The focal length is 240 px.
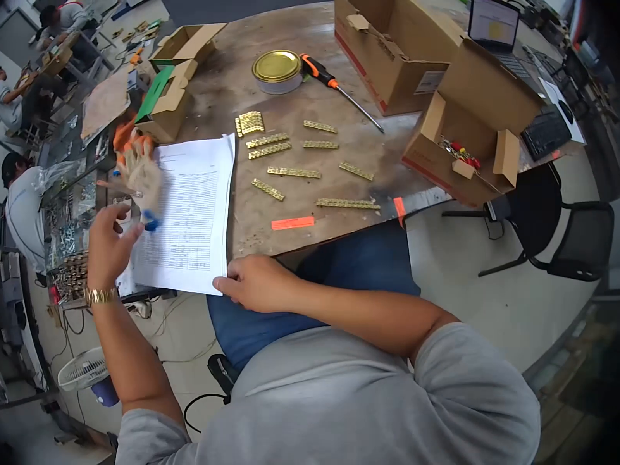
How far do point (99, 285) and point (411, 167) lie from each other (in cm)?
57.0

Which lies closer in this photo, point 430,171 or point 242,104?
point 430,171

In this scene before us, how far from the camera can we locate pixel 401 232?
0.568 meters

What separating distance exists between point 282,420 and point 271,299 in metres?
0.167

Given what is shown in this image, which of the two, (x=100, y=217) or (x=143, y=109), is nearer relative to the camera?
(x=100, y=217)

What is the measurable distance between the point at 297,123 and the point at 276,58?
0.532ft

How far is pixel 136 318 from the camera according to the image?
38.16 inches

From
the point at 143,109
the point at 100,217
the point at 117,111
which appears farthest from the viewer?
the point at 117,111

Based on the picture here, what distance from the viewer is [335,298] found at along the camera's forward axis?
0.316 m

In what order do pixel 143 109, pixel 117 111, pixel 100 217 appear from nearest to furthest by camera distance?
pixel 100 217, pixel 143 109, pixel 117 111

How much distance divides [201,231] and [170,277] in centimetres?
10.4

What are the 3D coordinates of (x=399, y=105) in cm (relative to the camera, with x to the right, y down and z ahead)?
(17.5, -24.0, 38.7)

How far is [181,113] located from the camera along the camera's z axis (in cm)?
44.1

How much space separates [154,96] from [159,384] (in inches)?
20.12

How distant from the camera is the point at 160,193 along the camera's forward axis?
407mm

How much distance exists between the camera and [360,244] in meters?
0.542

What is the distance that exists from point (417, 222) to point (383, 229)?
1.713ft

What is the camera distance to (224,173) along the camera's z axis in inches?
15.72

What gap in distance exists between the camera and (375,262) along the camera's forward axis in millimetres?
525

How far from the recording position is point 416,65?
0.897ft

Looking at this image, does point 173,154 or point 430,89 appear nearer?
point 430,89

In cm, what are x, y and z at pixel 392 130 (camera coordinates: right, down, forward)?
(16.7, -20.1, 42.4)

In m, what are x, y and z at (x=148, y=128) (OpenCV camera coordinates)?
(-0.334, -0.217, 0.379)
